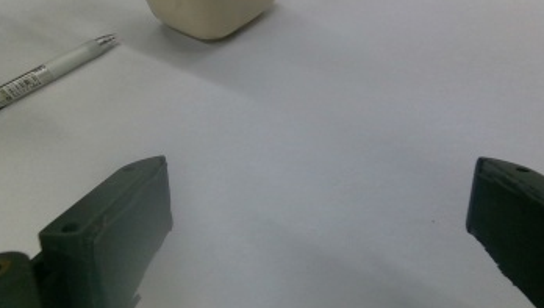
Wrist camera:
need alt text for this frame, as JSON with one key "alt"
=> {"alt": "A pen and part of a beige object on a white surface, with dark gripper jaws at the edges"}
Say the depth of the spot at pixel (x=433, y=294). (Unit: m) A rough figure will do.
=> 0.12m.
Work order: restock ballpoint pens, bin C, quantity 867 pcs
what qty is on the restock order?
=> The order is for 867 pcs.
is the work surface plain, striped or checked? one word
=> Plain
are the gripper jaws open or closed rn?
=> open, nothing held
